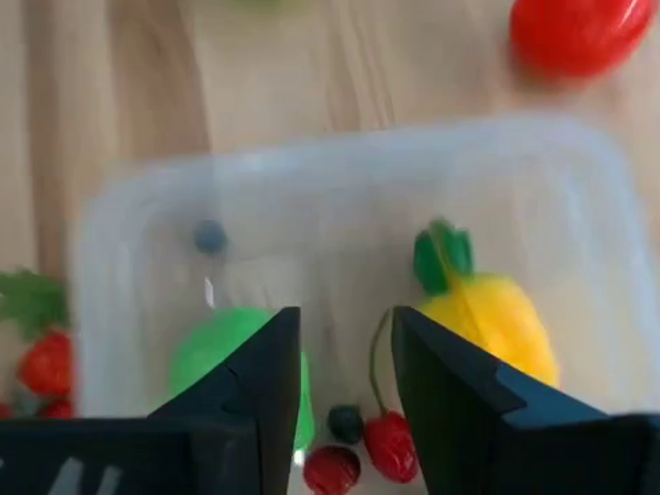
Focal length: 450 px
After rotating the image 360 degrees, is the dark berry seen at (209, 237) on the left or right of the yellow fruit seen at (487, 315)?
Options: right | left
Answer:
left
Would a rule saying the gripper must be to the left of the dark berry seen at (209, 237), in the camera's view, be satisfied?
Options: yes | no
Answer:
no
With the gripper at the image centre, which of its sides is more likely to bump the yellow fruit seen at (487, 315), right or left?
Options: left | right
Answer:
right
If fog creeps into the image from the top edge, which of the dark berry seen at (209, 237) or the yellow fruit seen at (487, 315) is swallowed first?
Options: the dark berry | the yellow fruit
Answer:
the dark berry
